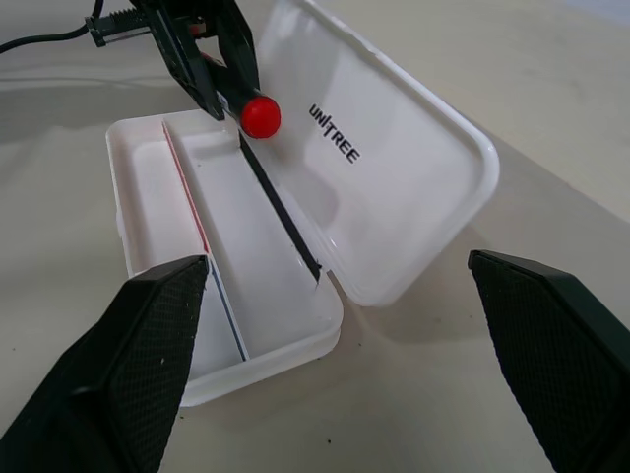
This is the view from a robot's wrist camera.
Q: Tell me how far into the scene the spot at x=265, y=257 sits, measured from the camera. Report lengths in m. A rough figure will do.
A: about 0.21 m
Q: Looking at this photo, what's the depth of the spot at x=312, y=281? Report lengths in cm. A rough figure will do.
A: about 20 cm
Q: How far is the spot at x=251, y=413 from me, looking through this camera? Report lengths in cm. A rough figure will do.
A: about 16 cm
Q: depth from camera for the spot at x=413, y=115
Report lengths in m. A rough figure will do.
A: about 0.17 m
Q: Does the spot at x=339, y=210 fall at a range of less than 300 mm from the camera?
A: yes
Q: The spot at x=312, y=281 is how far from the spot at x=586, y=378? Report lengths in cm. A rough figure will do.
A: about 15 cm
